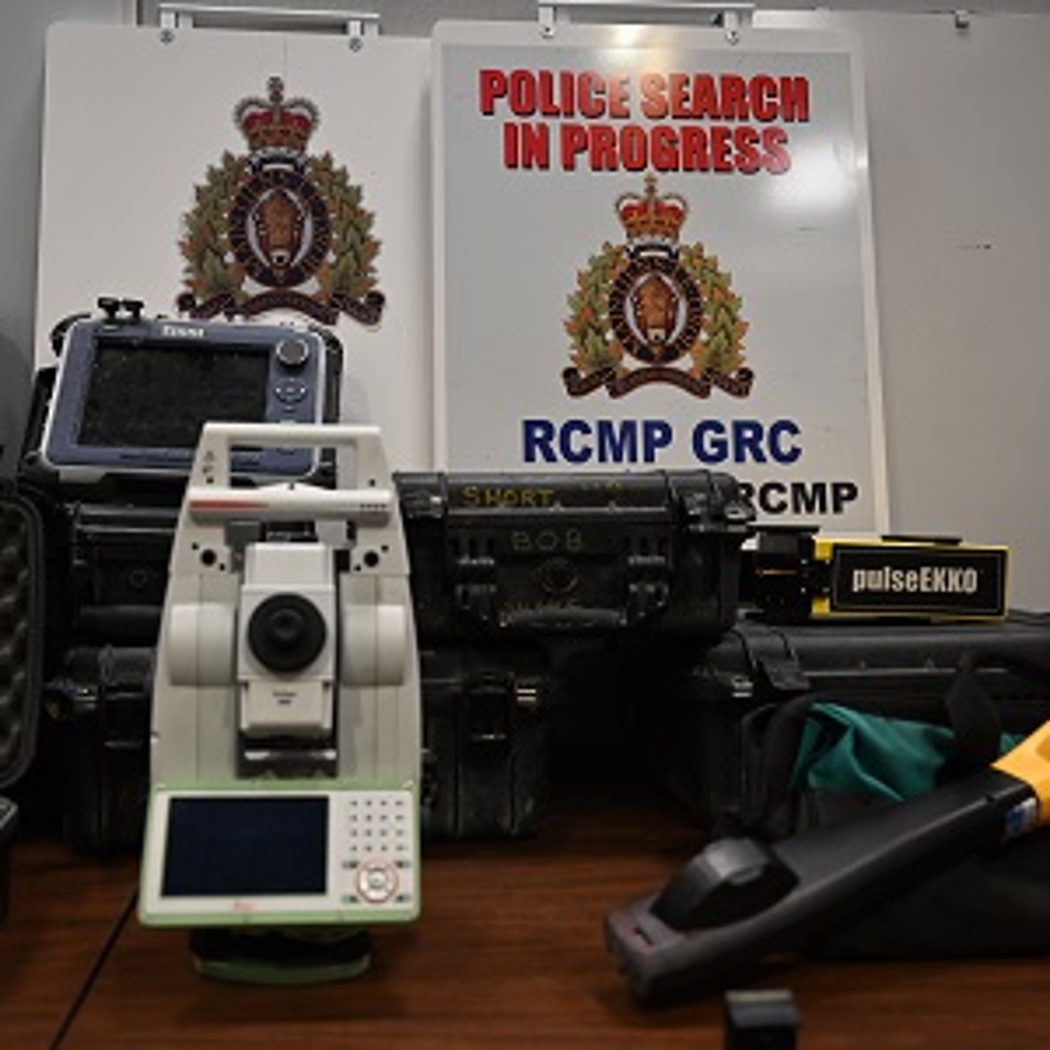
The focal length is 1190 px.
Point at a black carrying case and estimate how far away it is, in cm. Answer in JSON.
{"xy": [859, 677], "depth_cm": 101.1}
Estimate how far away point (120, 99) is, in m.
1.40
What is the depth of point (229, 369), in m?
1.20
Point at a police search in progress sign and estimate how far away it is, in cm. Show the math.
Pixel: (659, 260)
Opposite edges: (463, 22), (859, 530)
Size in pixels = sqrt((859 - 463)^2 + (530 - 22)^2) = 644 px
Physical size: about 76.2 cm
Depth = focal length * physical size / size in pixels = 1190 * 76.2 / 644 = 140.8 cm
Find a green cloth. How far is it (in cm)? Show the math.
Pixel: (873, 754)
Opposite edges: (799, 754), (1006, 750)
Size in pixels = sqrt((1006 - 799)^2 + (754 - 750)^2) = 207 px
Physical size: about 15.5 cm
Depth = focal length * physical size / size in pixels = 1190 * 15.5 / 207 = 89.1 cm
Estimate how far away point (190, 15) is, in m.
1.46
